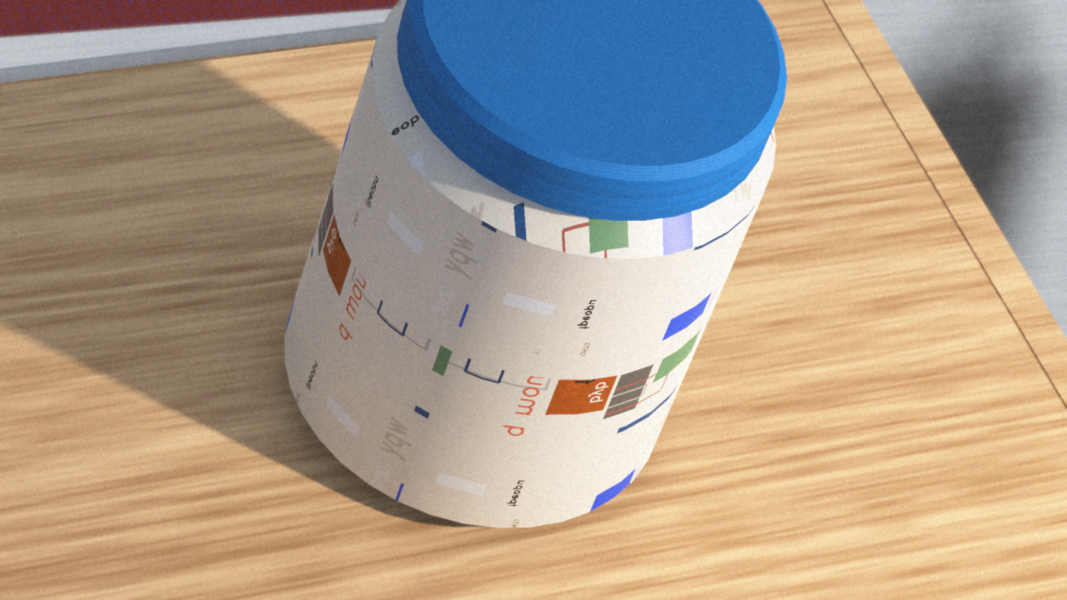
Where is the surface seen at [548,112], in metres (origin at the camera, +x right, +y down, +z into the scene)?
(0.003, -0.035, 0.736)

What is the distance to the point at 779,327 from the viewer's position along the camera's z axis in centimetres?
86.8

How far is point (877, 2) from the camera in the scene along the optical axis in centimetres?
165.2

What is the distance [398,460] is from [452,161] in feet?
0.251

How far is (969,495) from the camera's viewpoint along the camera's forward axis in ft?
2.787

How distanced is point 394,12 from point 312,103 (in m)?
0.109

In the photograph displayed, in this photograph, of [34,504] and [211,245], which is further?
[211,245]

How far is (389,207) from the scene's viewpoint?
2.487 ft

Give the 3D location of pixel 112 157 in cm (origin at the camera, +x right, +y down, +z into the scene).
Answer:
(-9.0, -3.0, 85.1)

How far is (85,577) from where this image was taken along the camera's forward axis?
776 millimetres

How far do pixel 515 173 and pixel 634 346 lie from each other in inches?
2.02

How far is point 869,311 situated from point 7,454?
0.201 meters

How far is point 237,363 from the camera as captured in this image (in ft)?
2.697

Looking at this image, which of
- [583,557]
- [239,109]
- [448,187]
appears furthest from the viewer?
[239,109]

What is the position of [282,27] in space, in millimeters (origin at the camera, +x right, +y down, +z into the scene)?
(-98, -106, 1553)

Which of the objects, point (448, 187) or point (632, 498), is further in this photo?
point (632, 498)

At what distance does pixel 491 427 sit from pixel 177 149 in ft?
0.390

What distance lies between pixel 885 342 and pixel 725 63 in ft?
0.441

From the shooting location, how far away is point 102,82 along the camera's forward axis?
0.866m

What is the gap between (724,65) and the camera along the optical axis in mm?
757

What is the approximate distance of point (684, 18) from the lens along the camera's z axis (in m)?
0.763

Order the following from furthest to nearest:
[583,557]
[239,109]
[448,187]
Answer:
[239,109]
[583,557]
[448,187]

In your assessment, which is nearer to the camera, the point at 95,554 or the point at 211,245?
the point at 95,554
